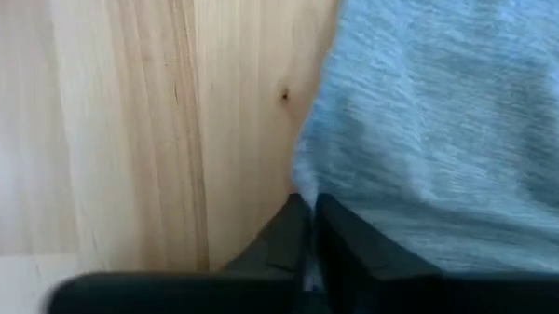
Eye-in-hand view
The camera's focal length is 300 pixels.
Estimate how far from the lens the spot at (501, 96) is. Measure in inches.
4.0 inches

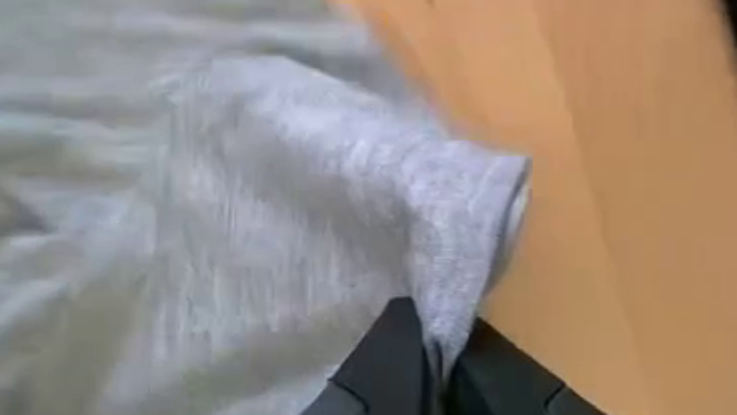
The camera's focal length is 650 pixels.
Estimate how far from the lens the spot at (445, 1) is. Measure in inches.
7.0 inches

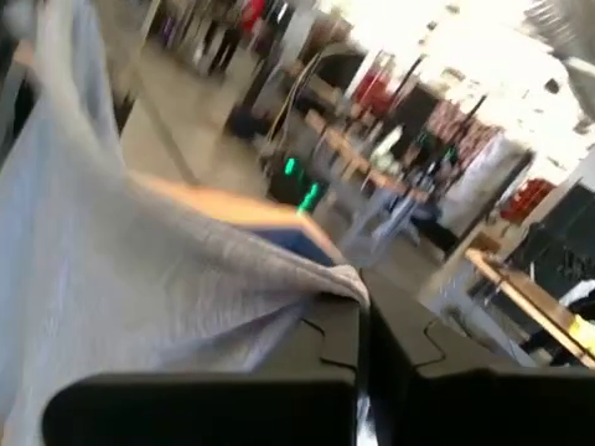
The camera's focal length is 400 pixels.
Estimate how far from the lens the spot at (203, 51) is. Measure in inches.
207.1 inches

